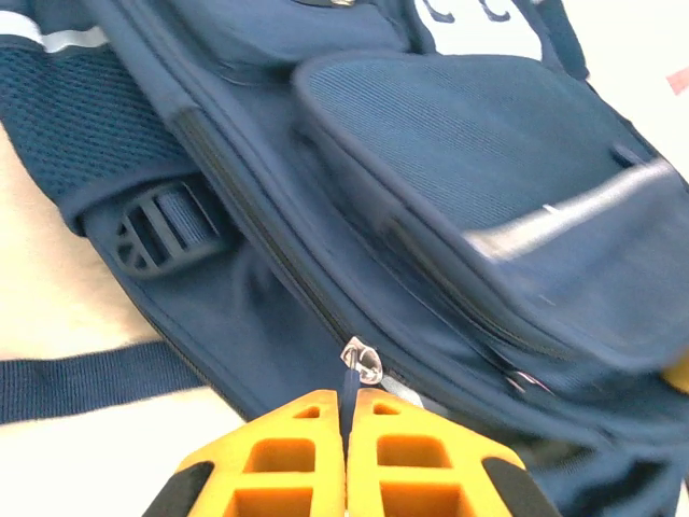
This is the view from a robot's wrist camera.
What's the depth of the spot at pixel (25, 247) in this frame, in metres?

roughly 0.182 meters

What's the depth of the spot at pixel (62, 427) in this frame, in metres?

roughly 0.168 meters

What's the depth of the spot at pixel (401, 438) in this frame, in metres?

roughly 0.072 meters

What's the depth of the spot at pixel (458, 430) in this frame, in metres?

roughly 0.072 meters

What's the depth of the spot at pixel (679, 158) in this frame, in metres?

roughly 0.446 meters

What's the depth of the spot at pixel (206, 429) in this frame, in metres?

roughly 0.189 meters

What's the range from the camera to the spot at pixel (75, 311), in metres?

roughly 0.182 meters

